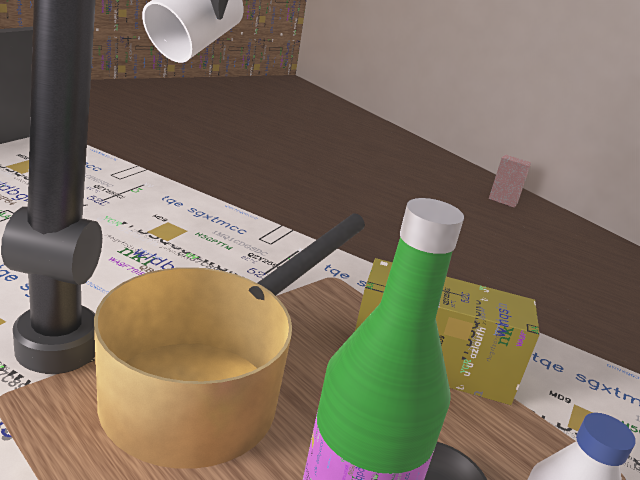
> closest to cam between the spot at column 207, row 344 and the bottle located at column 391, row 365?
The bottle located at column 391, row 365
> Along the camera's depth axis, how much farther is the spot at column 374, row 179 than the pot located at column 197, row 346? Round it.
216 centimeters
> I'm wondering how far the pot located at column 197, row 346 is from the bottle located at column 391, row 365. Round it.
36 centimeters
